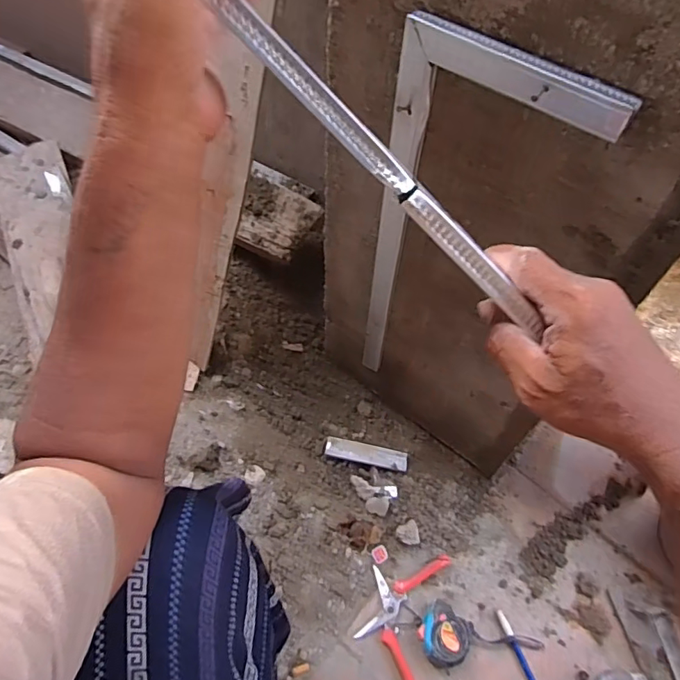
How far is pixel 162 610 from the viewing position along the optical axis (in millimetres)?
368

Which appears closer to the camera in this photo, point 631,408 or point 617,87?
point 631,408

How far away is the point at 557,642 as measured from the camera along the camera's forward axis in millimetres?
760

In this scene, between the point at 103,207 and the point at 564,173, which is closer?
the point at 103,207

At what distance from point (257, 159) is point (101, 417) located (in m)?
0.819

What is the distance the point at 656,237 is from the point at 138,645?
0.487m

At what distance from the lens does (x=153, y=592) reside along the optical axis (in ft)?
1.214

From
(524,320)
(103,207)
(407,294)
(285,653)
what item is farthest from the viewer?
(285,653)

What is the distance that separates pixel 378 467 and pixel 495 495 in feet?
0.674

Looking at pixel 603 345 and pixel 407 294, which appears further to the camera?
pixel 407 294

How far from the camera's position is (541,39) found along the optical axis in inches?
14.13

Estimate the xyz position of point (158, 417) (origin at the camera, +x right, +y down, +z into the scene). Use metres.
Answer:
(-0.123, 0.053, 0.355)

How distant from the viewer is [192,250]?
31.2 centimetres

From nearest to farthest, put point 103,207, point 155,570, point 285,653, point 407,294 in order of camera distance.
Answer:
point 103,207, point 155,570, point 407,294, point 285,653

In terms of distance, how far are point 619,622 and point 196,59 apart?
0.912m

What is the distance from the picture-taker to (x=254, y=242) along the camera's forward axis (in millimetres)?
923

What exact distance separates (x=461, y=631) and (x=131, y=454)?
0.597 m

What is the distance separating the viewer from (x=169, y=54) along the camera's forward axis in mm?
240

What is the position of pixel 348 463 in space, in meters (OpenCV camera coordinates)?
(0.014, 0.204, 0.859)

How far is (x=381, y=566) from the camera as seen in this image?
799 mm

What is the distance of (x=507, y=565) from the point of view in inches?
31.86

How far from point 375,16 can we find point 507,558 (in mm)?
765

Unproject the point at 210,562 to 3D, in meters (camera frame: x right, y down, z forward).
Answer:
(-0.098, 0.168, 0.394)
